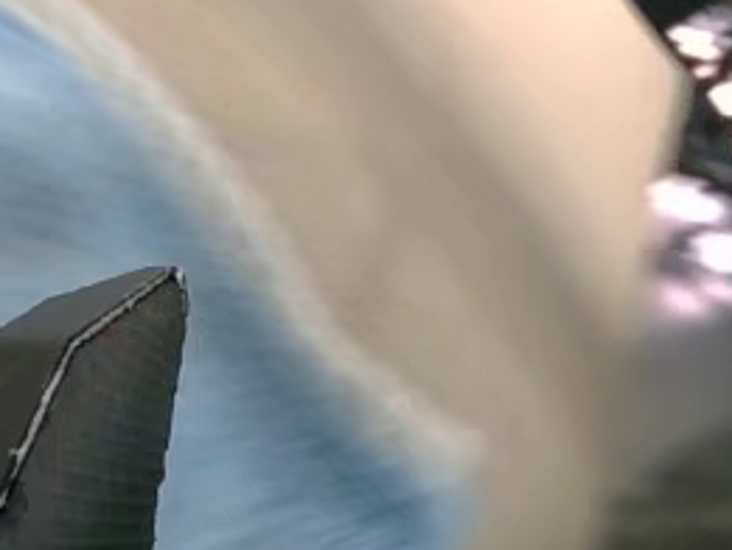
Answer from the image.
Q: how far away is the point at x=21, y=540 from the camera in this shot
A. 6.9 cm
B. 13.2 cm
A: A
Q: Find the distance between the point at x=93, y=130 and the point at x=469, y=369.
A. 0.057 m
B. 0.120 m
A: B
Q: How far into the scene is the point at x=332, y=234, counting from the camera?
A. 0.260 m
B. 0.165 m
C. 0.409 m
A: A
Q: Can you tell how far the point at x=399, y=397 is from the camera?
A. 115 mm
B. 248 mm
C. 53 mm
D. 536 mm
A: B
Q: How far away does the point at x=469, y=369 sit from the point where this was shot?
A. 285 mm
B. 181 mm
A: A
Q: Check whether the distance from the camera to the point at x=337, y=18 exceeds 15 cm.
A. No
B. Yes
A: B
